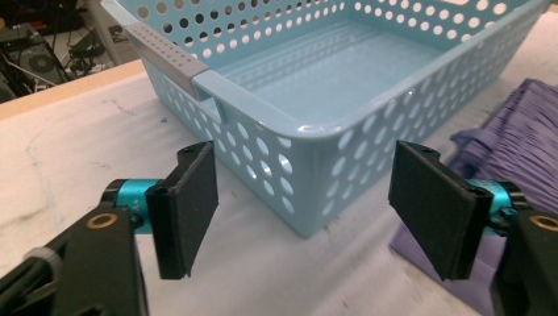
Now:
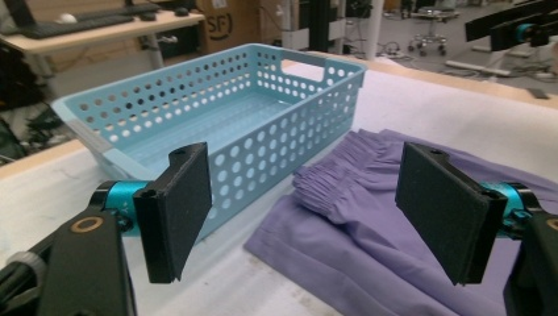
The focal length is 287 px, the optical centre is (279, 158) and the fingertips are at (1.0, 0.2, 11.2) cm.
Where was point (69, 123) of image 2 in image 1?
[130, 28]
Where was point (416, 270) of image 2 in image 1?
out of view
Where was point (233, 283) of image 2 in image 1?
[389, 310]
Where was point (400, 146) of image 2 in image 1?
out of view
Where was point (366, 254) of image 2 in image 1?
out of view
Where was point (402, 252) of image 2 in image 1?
out of view
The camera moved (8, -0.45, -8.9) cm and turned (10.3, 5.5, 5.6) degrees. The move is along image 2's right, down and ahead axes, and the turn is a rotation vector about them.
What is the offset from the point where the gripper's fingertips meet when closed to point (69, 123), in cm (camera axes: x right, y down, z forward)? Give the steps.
In image 1: (130, 28)
Lens distortion: small
With the camera's turn undone = (130, 28) rotated by (-10.3, -5.5, -5.6) degrees = (94, 97)
Shift in y = 97 − 123 = -26 px
Pixels from centre = 97 − 158 = -61 px
Depth = (focal length × move down − pixels from centre × move ahead) ÷ shift = (287 × (-0.45) − (-61) × (-8.9)) ÷ (-26) = (-129.15 − 542.9) ÷ (-26) = -672.05 ÷ (-26) = 25.8 cm
Right of the camera ≈ -19.1 cm
Down from the camera ≈ -3.2 cm
Offset = (right, down, depth) − fingertips = (-19.1, -3.2, 25.8) − (1.0, 0.2, 11.2) = (-20.1, -3.4, 14.6) cm
Between the fingers? no
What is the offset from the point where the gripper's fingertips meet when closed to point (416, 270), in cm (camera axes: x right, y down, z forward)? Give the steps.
In image 1: out of view, so can't triangulate
Depth ≈ 18.2 cm
Right of the camera = (x − centre x) × depth ÷ focal length = (416 − 279) × 18.2 ÷ 287 = 8.7 cm
Down from the camera = (y − centre y) × depth ÷ focal length = (270 − 158) × 18.2 ÷ 287 = 7.1 cm
Offset = (right, down, depth) − fingertips = (8.7, 7.1, 18.2) − (1.0, 0.2, 11.2) = (7.7, 6.9, 7.0) cm
Between the fingers? no
